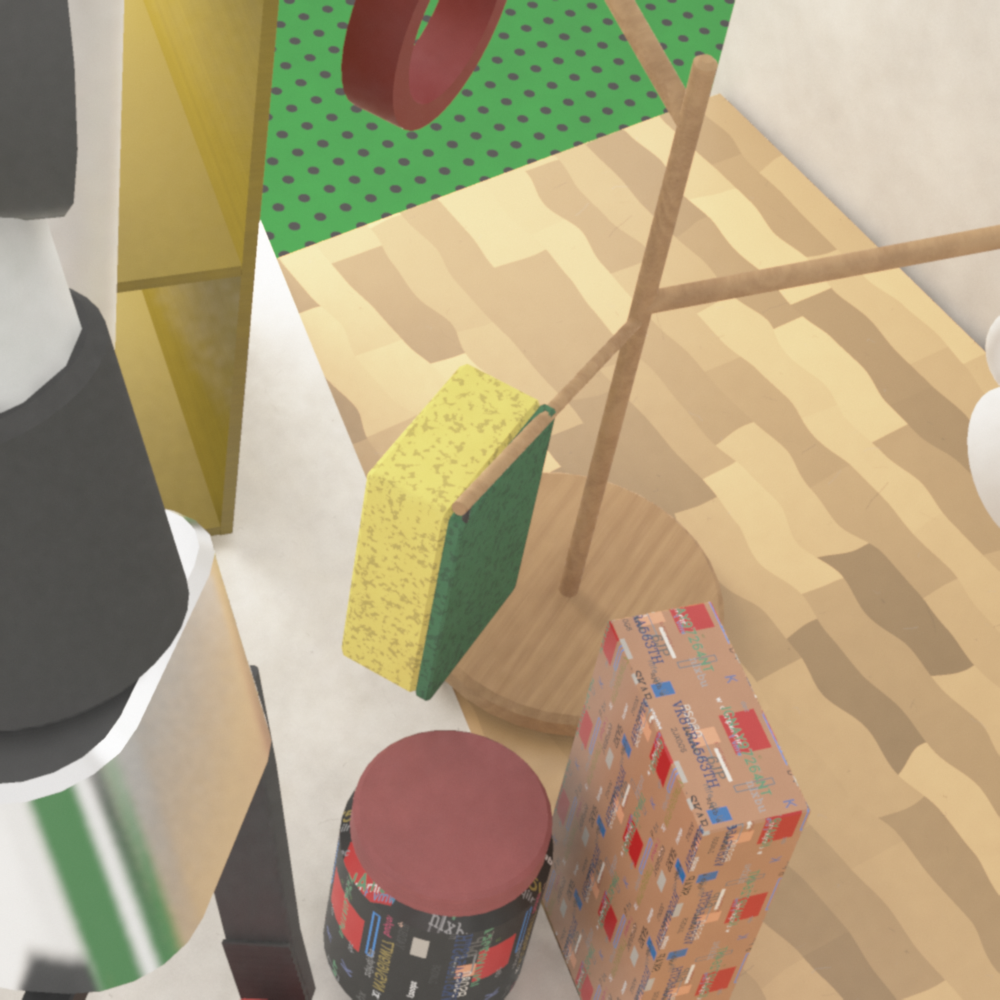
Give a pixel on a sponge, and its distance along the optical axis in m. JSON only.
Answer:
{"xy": [428, 547], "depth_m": 0.840}

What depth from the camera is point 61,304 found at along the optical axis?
0.457 m

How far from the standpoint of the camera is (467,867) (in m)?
0.863

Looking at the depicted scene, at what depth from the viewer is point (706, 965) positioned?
34.44 inches

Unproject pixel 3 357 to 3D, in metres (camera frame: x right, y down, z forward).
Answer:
(-0.091, -0.026, 0.443)

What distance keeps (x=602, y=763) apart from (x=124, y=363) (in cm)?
36.0

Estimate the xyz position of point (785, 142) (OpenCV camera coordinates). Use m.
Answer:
(0.153, -0.192, 1.296)

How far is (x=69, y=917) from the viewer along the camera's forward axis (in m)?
0.494

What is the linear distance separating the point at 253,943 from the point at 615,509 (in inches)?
19.39

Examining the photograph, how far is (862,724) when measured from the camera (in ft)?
3.457

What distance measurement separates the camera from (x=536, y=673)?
40.48 inches

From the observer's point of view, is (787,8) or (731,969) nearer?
(731,969)

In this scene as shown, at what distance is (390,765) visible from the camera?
88.6 centimetres

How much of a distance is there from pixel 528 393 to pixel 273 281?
13.8 centimetres

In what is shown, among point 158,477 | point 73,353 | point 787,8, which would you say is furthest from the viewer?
point 787,8

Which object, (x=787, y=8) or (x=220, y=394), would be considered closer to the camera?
(x=220, y=394)

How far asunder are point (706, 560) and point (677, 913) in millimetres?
275

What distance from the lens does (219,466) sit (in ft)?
3.436
